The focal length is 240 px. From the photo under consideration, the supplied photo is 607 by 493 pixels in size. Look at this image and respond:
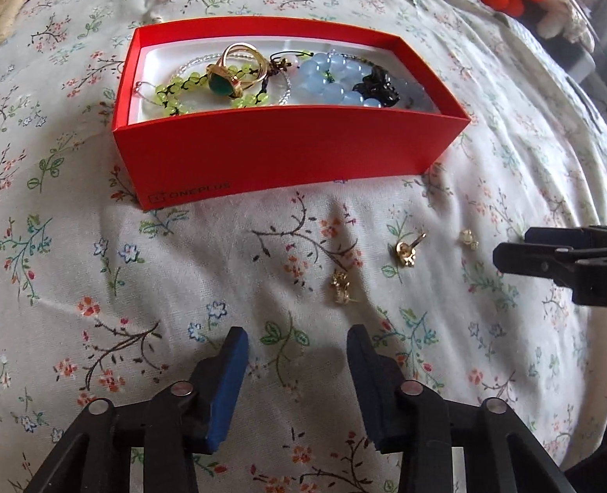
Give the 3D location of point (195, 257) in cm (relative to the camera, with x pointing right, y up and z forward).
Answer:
(-4.9, -0.5, 12.4)

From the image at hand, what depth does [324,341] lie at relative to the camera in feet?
0.410

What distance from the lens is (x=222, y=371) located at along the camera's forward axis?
8.0 cm

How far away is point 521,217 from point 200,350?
256 mm

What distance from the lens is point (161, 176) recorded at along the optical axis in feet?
0.359

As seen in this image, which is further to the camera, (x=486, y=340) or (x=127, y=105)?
(x=486, y=340)

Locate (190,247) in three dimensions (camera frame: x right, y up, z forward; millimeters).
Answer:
(-52, 0, 125)

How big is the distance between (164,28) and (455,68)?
311 mm

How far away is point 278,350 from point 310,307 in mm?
25

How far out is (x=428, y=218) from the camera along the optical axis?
0.548ft

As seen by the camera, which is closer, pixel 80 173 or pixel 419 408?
pixel 419 408

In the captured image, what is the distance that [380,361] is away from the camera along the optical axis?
0.088m

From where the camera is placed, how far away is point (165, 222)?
126mm

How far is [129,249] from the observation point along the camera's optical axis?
0.372 feet

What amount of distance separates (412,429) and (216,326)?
0.089 m

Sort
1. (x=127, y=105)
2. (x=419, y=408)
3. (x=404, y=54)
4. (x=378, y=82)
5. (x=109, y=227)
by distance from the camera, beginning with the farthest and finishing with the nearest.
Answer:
1. (x=404, y=54)
2. (x=378, y=82)
3. (x=109, y=227)
4. (x=127, y=105)
5. (x=419, y=408)

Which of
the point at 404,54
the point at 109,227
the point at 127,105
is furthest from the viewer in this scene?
the point at 404,54

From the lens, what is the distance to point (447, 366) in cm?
13.4

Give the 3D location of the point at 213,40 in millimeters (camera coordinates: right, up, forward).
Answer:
(-52, 122, 130)

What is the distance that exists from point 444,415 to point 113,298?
13.3cm

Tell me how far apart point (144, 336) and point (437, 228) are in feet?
0.563

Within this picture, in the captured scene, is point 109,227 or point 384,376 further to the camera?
point 109,227

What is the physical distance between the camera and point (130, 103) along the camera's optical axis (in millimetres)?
95
